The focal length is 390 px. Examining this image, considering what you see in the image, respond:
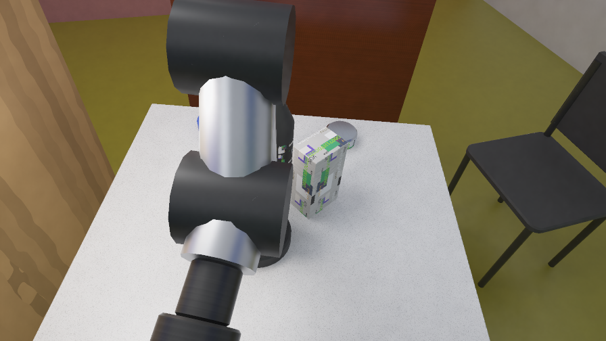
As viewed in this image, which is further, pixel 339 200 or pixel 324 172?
pixel 339 200

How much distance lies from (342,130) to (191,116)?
0.41 metres

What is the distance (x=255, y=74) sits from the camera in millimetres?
377

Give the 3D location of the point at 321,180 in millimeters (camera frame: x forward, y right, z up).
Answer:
(782, 38, -21)

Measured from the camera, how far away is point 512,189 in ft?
4.70

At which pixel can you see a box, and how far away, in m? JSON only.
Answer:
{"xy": [317, 171], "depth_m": 0.744}

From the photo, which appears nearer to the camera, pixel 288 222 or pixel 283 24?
pixel 283 24

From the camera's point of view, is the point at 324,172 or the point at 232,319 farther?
the point at 324,172

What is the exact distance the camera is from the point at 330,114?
1500mm

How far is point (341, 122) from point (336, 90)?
1.380ft

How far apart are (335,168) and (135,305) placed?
0.46 meters

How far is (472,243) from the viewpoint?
1.81m

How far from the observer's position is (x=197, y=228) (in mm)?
386

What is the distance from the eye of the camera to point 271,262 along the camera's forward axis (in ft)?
2.49

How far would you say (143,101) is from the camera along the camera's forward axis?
2.36 metres

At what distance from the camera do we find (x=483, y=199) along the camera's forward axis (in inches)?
78.87

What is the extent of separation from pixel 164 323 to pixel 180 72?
0.24m

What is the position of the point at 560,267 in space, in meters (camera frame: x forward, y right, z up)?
(1.754, 1.170, -0.441)
